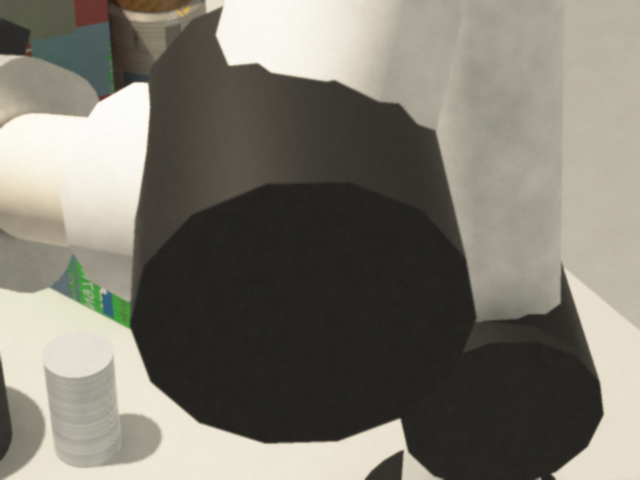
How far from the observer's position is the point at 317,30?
17.54 inches

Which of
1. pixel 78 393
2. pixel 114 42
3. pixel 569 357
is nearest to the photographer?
pixel 569 357

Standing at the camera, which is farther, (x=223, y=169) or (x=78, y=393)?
(x=78, y=393)

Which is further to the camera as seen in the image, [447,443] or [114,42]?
[114,42]

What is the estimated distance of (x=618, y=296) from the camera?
2324 millimetres

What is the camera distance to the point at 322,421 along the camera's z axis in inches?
17.84

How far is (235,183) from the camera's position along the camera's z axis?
404 mm

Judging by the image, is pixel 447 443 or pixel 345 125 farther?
pixel 447 443

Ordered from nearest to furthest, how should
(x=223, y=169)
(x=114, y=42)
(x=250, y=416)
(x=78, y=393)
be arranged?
1. (x=223, y=169)
2. (x=250, y=416)
3. (x=78, y=393)
4. (x=114, y=42)

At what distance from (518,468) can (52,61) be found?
1.681 ft

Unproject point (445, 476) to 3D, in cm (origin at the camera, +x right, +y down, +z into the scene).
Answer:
(6.3, 11.9, 74.7)

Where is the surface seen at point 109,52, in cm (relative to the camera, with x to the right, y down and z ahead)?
(-15.6, -13.9, 110.0)

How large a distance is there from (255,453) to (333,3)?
20.83 inches

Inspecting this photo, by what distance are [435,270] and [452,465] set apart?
1.119 ft

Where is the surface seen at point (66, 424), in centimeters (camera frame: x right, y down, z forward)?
(-15.4, 11.2, 89.9)

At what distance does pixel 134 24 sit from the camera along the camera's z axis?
3.736ft

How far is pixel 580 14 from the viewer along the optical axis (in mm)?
3052

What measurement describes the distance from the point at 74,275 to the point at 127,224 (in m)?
0.574

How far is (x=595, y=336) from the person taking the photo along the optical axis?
1.027 metres

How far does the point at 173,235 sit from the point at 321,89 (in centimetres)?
6.7

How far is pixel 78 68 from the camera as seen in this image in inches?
43.21

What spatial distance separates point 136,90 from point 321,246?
0.392 ft

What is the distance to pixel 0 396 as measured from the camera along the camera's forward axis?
0.905 meters
